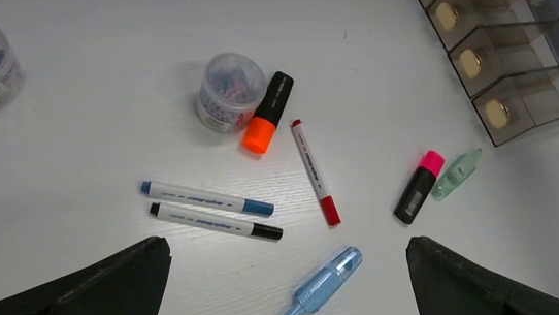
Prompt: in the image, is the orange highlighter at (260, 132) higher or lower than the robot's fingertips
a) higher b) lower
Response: a) higher

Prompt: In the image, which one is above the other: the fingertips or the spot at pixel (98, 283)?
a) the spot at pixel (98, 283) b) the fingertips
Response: b) the fingertips

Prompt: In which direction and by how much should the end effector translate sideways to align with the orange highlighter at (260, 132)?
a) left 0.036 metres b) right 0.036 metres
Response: a) left 0.036 metres

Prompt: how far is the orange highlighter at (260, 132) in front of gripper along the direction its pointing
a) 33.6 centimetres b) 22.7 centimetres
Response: b) 22.7 centimetres

